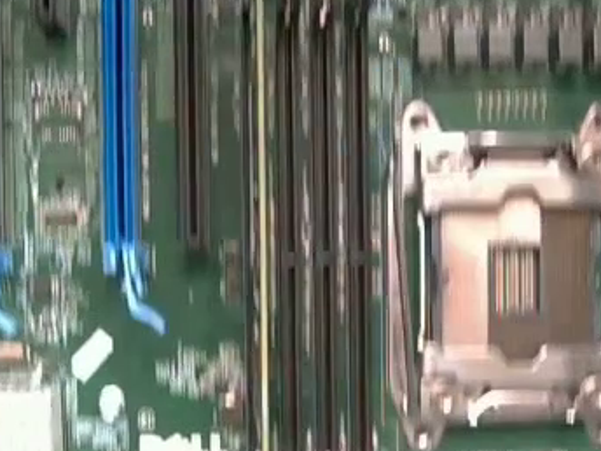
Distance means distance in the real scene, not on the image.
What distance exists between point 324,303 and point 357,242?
0.067 ft

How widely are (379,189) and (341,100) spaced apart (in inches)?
1.12

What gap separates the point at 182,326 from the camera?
200 mm

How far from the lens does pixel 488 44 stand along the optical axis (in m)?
0.213

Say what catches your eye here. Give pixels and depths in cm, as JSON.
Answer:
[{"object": "empty processor socket", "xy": [516, 277], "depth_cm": 20.8}]

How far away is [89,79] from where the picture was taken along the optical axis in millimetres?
202

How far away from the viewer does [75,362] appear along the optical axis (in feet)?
0.644

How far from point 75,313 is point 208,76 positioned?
3.15 inches

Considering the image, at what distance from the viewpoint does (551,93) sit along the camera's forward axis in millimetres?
215

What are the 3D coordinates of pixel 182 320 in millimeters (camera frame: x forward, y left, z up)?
(200, 35, -28)

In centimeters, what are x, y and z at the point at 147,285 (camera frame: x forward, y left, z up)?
(19.9, 4.5, -1.8)

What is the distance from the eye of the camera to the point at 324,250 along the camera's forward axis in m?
0.203

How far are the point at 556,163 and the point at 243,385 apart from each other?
4.44 inches

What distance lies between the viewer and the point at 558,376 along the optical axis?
20.6cm

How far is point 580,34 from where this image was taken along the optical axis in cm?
21.1
